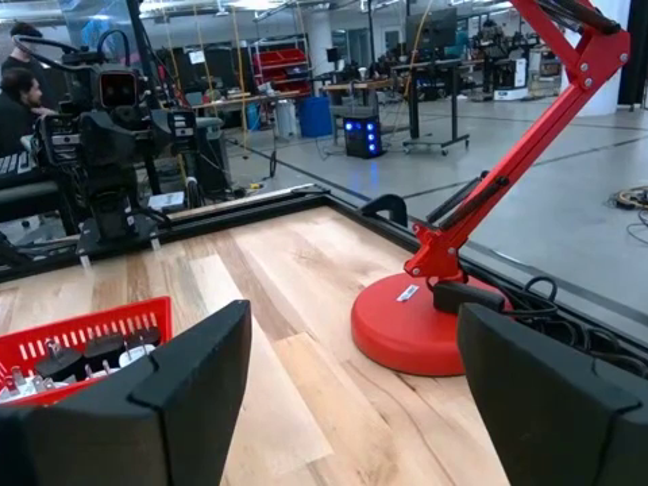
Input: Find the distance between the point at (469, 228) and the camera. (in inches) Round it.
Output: 16 in
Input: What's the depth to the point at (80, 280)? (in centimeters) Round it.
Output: 62 cm
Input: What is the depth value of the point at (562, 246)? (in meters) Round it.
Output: 2.63 m
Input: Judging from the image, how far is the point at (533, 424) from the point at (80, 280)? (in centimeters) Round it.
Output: 67 cm
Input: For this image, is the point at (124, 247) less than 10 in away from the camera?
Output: No
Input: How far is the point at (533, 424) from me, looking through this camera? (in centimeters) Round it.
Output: 8 cm
